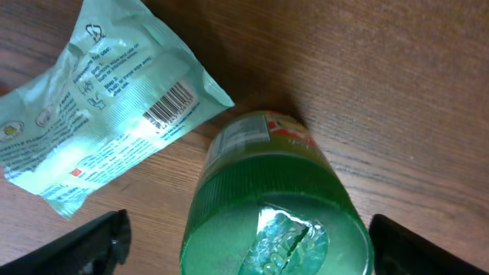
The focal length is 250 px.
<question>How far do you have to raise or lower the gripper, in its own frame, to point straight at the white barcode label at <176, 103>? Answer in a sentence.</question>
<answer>The up/down move of the end effector in its own frame that lines it up with the white barcode label at <176, 103> is 3.6 centimeters up.</answer>
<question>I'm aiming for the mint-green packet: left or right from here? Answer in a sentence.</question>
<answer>With respect to the fingers, the mint-green packet is located on the left.</answer>
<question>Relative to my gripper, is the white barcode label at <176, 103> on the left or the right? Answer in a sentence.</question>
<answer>Compared with the jaws, the white barcode label at <176, 103> is off to the left.</answer>
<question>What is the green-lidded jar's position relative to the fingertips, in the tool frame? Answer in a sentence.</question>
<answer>The displacement from the fingertips to the green-lidded jar in the end-effector frame is 1.1 centimeters right, 1.5 centimeters up and 1.4 centimeters back.</answer>
